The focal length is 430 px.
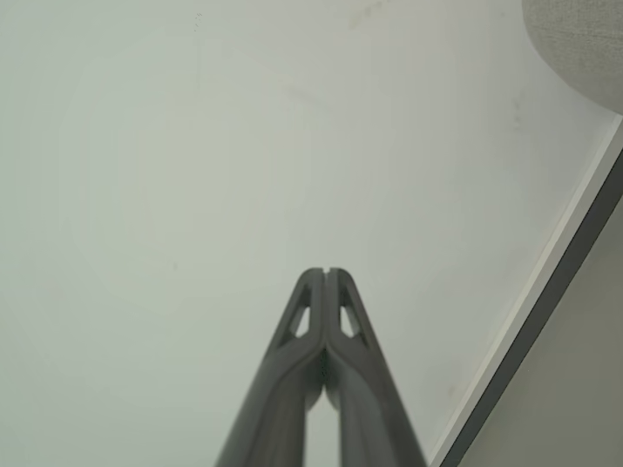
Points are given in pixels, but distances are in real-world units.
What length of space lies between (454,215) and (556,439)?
0.399m

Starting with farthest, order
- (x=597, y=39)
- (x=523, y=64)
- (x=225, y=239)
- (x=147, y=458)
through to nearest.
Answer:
(x=147, y=458), (x=225, y=239), (x=523, y=64), (x=597, y=39)

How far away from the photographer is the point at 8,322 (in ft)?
2.161

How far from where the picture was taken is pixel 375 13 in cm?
48.2

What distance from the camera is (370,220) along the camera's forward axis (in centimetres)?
59.1

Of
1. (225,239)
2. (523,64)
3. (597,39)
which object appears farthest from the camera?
(225,239)

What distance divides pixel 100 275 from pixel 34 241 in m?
0.097

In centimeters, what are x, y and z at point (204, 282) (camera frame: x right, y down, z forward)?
(-16.0, 7.3, 63.3)

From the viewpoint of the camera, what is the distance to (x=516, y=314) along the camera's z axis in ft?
2.185

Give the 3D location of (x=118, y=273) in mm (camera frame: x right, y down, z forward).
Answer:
(-280, 58, 623)

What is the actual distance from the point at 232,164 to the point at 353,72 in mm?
188

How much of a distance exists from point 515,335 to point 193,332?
525 millimetres

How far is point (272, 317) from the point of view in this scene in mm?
660

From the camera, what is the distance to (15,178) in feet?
1.840

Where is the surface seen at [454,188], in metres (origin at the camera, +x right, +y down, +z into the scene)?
(0.193, -0.061, 0.572)

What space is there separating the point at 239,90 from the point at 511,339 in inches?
22.44

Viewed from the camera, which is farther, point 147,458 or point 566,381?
point 147,458

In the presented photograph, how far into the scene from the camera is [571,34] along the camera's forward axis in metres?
0.290

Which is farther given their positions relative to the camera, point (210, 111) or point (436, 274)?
point (436, 274)

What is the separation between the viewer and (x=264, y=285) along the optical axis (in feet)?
2.083

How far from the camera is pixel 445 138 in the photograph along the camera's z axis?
1.780 feet

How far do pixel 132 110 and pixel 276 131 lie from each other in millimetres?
175

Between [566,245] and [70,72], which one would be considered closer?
[70,72]
